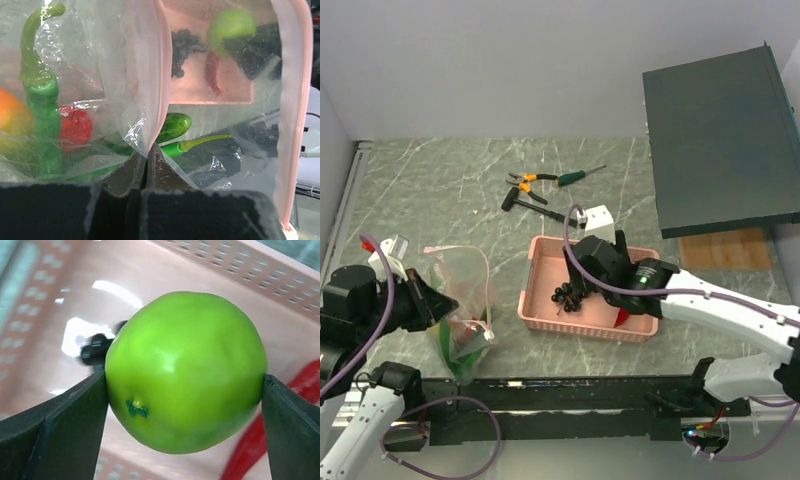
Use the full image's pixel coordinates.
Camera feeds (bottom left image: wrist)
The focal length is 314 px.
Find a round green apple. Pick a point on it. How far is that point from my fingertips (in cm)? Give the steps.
Where the fingertips would meet: pixel (184, 380), depth ≈ 14.9 cm
Round green apple: pixel (185, 371), depth ≈ 12.1 cm
Forward = object depth - fingertip depth = 12.1 - 14.9 = -2.8 cm
Right of the fingertips ≈ 0.1 cm
Down from the fingertips ≈ -0.7 cm
Straight-line distance = √(forward² + right² + down²) = √((-2.8)² + 0.1² + (-0.7)²) = 2.9 cm
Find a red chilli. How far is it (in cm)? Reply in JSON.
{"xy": [316, 380], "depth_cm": 27.4}
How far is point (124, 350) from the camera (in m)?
0.130
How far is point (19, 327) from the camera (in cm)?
24.9
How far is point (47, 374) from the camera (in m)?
0.281
